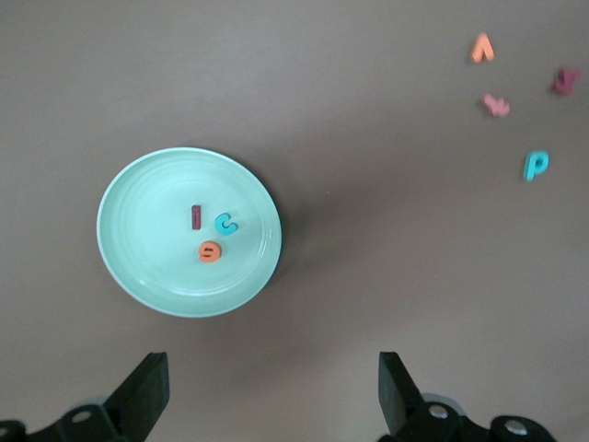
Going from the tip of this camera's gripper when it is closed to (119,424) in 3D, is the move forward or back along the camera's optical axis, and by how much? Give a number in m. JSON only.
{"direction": "back", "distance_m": 0.054}

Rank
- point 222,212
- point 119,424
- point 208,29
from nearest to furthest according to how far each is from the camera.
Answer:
point 119,424 → point 208,29 → point 222,212

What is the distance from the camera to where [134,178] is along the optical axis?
0.375 m

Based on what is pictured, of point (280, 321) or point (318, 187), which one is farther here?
point (280, 321)

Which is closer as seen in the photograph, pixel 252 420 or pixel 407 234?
pixel 407 234

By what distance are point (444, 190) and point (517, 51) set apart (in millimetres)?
168

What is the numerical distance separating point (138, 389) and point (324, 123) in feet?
1.082

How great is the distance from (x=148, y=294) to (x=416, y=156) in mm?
350

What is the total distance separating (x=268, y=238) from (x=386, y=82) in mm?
215

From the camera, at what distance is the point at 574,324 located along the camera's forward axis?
20.19 inches

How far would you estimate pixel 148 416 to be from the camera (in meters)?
0.130

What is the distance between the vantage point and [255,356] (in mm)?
474

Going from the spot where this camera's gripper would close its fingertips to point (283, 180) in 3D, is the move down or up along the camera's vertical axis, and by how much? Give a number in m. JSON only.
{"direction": "up", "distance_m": 0.112}

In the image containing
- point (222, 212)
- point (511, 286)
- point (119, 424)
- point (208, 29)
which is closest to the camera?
point (119, 424)

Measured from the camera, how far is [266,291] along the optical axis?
1.465ft

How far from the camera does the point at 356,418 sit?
525mm

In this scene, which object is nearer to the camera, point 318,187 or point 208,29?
point 208,29

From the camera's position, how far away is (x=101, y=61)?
0.352 m

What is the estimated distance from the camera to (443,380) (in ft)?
1.705

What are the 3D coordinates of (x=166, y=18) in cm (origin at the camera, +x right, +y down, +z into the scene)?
(-12.9, -20.2, 34.6)

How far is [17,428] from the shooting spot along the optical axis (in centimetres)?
9.7

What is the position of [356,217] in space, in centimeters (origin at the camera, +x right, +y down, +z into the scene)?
(7.1, -0.9, 42.9)

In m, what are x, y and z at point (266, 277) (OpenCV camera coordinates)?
(-0.036, 0.061, 0.413)

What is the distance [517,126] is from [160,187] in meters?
0.416

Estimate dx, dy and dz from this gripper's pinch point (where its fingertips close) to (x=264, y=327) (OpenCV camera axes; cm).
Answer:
(-3.2, 7.0, 29.8)

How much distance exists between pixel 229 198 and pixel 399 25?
0.258 m

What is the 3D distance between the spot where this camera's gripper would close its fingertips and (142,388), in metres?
0.060
